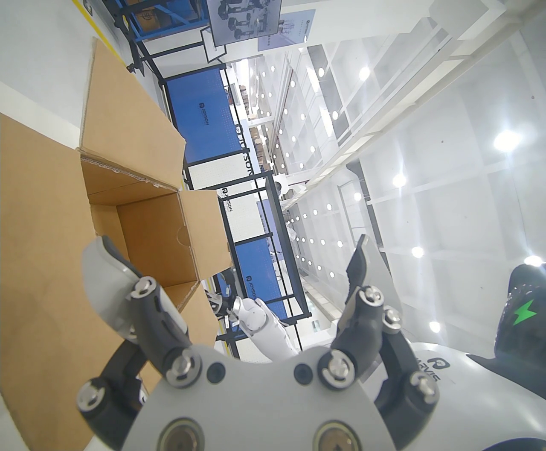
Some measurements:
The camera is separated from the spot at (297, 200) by 705.9 centimetres.
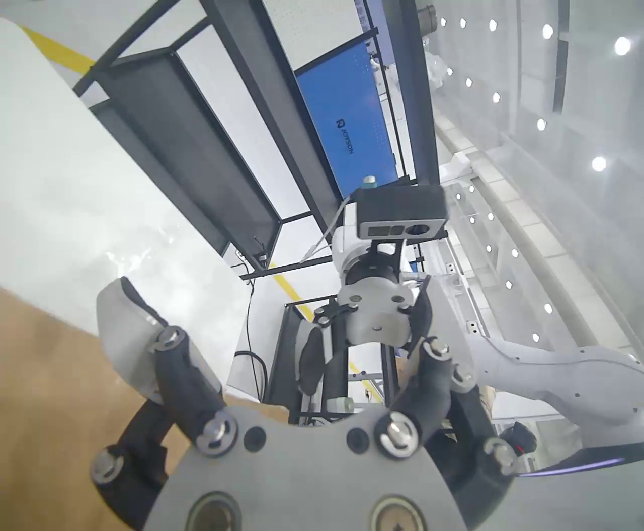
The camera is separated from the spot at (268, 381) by 155.6 centimetres.
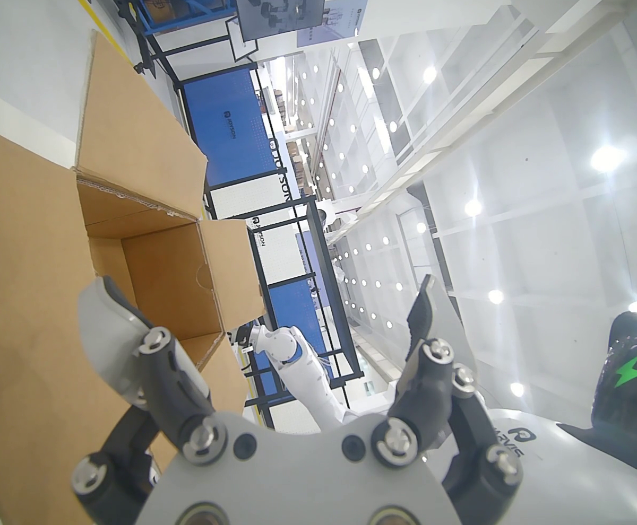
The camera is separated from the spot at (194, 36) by 269.6 centimetres.
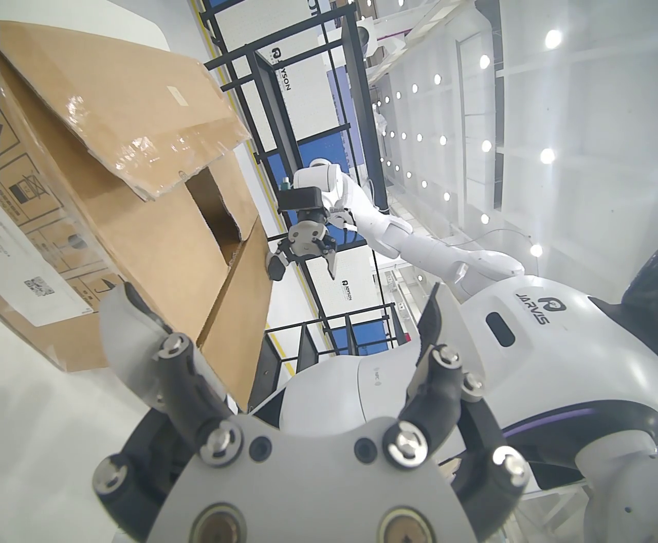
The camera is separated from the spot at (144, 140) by 16.2 centimetres.
